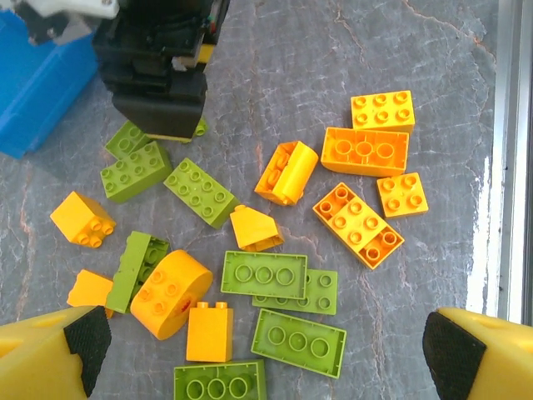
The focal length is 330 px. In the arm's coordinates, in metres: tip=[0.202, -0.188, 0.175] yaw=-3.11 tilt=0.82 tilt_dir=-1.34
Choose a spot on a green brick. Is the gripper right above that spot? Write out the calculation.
Green brick: pixel (308, 345)
Where the gripper would land: (314, 320)
Offset right in the image ~ -0.006 m
Offset up in the image ~ -0.017 m
Image right, in the arm's axes = (cos(yaw), sin(yaw)) = (cos(-3.11), sin(-3.11)) = (-1.000, -0.032)
Image up, in the arm's axes = (-sin(yaw), cos(yaw)) = (0.032, -1.000)
Move = offset right * image right + offset up * image up = -0.006 * (-1.000, -0.032) + (-0.017) * (0.032, -1.000) = (0.005, 0.017) m
New position = tip + move = (0.202, -0.188) + (0.005, 0.017) = (0.207, -0.171) m
Distance to move = sqrt(0.005**2 + 0.017**2) = 0.018 m
Lined up (within 0.02 m)? 0.018 < 0.02, so yes
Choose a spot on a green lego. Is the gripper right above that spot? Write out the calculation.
Green lego: pixel (256, 274)
Where the gripper would land: (314, 320)
Offset right in the image ~ -0.041 m
Offset up in the image ~ 0.032 m
Image right, in the arm's axes = (cos(yaw), sin(yaw)) = (cos(-3.11), sin(-3.11)) = (-1.000, -0.032)
Image up, in the arm's axes = (-sin(yaw), cos(yaw)) = (0.032, -1.000)
Move = offset right * image right + offset up * image up = -0.041 * (-1.000, -0.032) + 0.032 * (0.032, -1.000) = (0.042, -0.031) m
New position = tip + move = (0.202, -0.188) + (0.042, -0.031) = (0.244, -0.219) m
Distance to move = sqrt(0.042**2 + (-0.031)**2) = 0.052 m
Lined up (within 0.02 m)? 0.052 >= 0.02, so no
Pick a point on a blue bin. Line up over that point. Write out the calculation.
Blue bin: pixel (43, 77)
Where the gripper would land: (314, 320)
Offset right in the image ~ -0.255 m
Offset up in the image ~ 0.231 m
Image right, in the arm's axes = (cos(yaw), sin(yaw)) = (cos(-3.11), sin(-3.11)) = (-1.000, -0.032)
Image up, in the arm's axes = (-sin(yaw), cos(yaw)) = (0.032, -1.000)
Move = offset right * image right + offset up * image up = -0.255 * (-1.000, -0.032) + 0.231 * (0.032, -1.000) = (0.262, -0.223) m
New position = tip + move = (0.202, -0.188) + (0.262, -0.223) = (0.464, -0.411) m
Distance to move = sqrt(0.262**2 + (-0.223)**2) = 0.344 m
Already lined up (within 0.02 m)? 0.344 >= 0.02, so no
